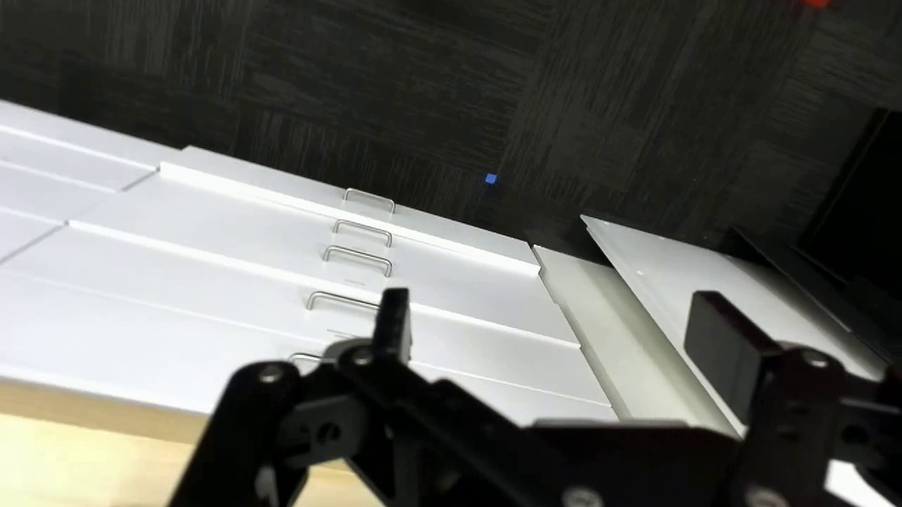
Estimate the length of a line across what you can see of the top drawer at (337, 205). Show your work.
Actual size ≈ 77.0 cm
Endpoints: (166, 159), (534, 258)
Size in pixels = √((534 − 166)² + (258 − 159)²) = 381 px
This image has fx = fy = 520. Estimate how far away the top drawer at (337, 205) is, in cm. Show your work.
Depth = focal length × actual size ÷ size in pixels = 520 × 77.0 ÷ 381 = 105.1 cm
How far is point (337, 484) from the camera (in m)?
0.478
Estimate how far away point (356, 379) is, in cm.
10.7
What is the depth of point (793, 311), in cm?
113.4
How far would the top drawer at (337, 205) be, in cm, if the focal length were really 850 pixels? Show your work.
Depth = focal length × actual size ÷ size in pixels = 850 × 77.0 ÷ 381 = 171.8 cm
